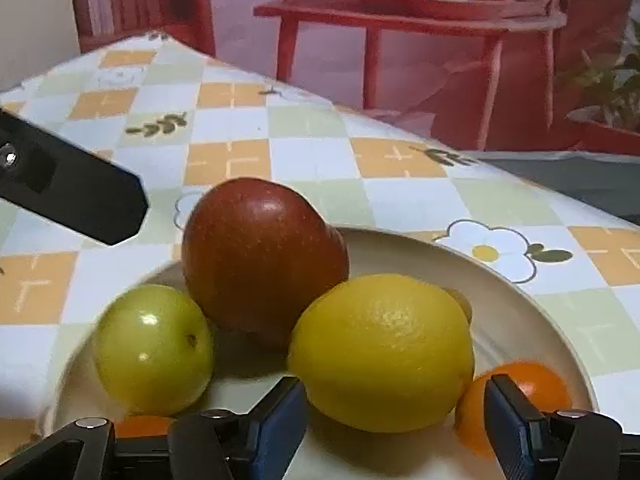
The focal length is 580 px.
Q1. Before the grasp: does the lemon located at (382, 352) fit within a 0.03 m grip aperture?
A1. No

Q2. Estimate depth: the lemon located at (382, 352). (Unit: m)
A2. Roughly 0.174 m

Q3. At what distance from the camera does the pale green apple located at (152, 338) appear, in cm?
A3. Roughly 18.1 cm

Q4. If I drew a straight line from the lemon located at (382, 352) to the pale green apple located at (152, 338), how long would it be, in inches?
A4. Roughly 3.1 in

